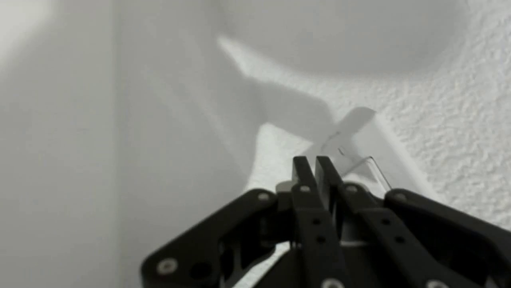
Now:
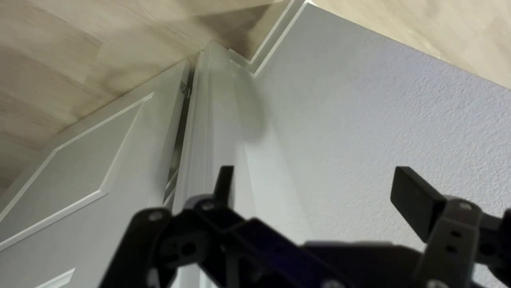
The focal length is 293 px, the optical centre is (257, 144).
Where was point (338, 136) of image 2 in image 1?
out of view
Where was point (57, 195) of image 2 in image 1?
out of view
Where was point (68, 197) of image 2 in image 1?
out of view
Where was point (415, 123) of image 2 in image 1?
out of view
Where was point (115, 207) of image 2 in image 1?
out of view
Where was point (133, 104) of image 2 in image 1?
out of view
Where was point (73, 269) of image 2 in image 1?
out of view
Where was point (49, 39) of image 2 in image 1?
out of view
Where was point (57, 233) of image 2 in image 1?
out of view
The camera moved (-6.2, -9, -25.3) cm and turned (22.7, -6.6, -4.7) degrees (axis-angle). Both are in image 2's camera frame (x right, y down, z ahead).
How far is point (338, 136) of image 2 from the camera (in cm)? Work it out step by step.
In image 1: out of view, so can't triangulate
Depth by eye ≈ 61.3 cm
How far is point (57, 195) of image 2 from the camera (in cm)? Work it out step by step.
In image 1: out of view, so can't triangulate
Depth by eye ≈ 78.7 cm
